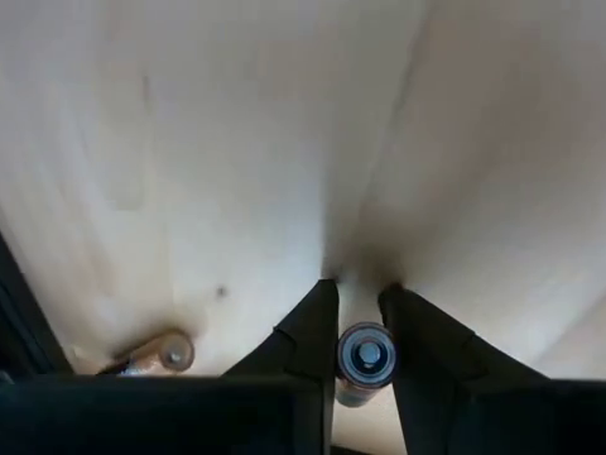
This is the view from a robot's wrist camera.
From the camera, pixel x=352, y=224 is more distant than pixel x=376, y=28 by 0.026 m.
From the camera, pixel x=63, y=151 is more distant than pixel x=547, y=119 by 0.024 m.
Pixel x=296, y=164 lies at a distance from pixel x=376, y=28 of about 0.029 m.
